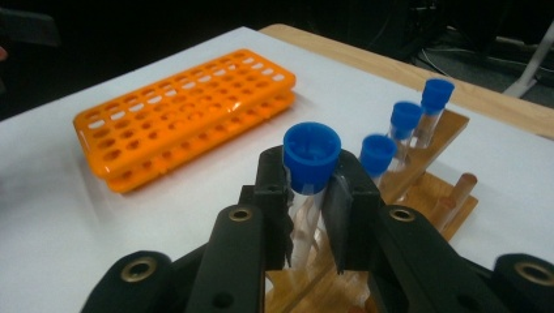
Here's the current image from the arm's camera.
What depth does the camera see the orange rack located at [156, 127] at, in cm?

~29.8 centimetres

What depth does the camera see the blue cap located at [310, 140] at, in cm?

~7.8 centimetres

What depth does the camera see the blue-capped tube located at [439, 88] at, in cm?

~17.0 centimetres

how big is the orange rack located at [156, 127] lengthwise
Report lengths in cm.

~24.2 centimetres

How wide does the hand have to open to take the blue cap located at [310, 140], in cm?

~1.4 centimetres

